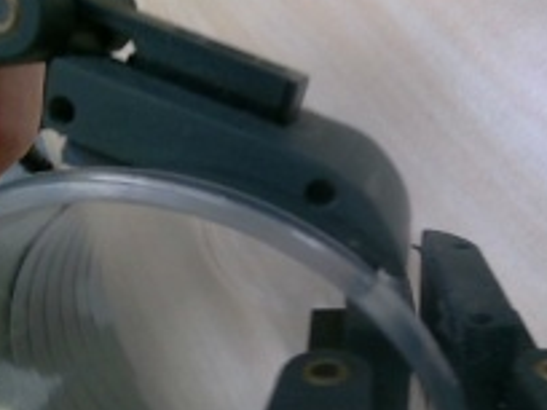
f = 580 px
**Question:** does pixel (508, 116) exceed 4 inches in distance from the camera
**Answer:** Yes.

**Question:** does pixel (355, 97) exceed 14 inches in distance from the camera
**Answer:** No.

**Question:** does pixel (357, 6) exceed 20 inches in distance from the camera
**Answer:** No.

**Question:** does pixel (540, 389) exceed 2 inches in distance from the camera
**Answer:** Yes.

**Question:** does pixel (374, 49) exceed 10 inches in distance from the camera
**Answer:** No.

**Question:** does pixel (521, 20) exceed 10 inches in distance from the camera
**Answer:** No.

